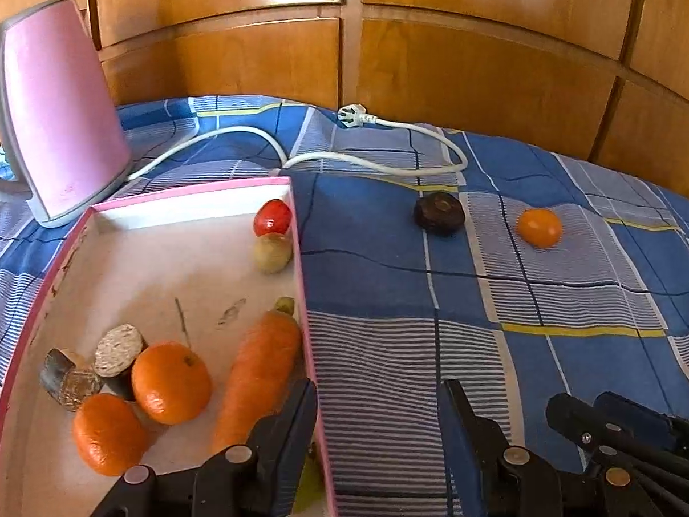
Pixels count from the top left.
Quick one: tapping the red tomato near [272, 217] to move it farther from the dark round fruit near [437, 212]. right or left side, as seen in the image?
right
To avoid crossing, the arm entering from the image's right edge should take which object, the dark round fruit near [437, 212] or the red tomato near [272, 217]?
the dark round fruit
